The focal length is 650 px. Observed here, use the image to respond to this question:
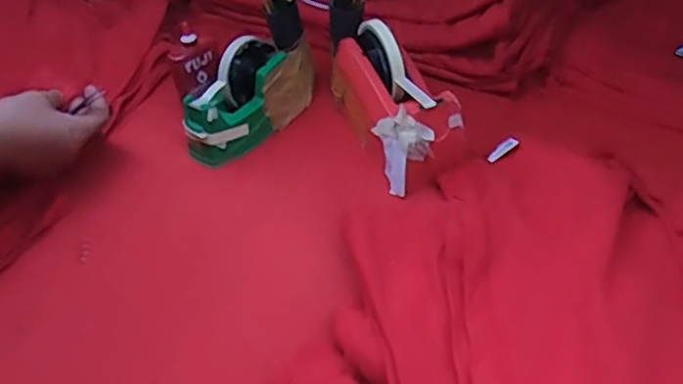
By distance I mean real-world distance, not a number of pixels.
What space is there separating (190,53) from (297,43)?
0.125 metres

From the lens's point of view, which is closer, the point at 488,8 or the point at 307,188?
the point at 307,188

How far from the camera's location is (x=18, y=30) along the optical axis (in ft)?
3.378

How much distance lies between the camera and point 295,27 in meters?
0.759

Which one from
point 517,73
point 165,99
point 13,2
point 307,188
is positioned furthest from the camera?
point 13,2

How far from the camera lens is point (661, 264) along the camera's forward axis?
49.0 centimetres

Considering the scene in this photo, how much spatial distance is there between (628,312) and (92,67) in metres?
0.697

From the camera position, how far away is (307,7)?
0.933m

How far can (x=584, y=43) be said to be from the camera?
2.508 ft

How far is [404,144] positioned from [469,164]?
76 mm

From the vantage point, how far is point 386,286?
0.519 m

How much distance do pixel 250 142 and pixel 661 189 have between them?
16.55 inches

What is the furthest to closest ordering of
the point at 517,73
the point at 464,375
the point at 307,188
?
the point at 517,73 > the point at 307,188 > the point at 464,375

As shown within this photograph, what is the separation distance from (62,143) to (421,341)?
16.85 inches

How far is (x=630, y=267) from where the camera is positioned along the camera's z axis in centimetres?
48.8

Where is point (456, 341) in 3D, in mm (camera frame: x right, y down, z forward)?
(83, 108, 474)

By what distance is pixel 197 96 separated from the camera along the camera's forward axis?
0.713 m

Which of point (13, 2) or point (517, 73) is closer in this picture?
point (517, 73)

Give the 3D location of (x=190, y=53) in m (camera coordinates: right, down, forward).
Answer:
(-0.167, -0.153, 0.723)

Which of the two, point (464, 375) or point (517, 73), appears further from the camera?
point (517, 73)

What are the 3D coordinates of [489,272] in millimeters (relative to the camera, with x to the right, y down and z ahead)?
(117, 64, 516)

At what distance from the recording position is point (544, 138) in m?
0.688

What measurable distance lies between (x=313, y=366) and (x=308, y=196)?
21.0cm
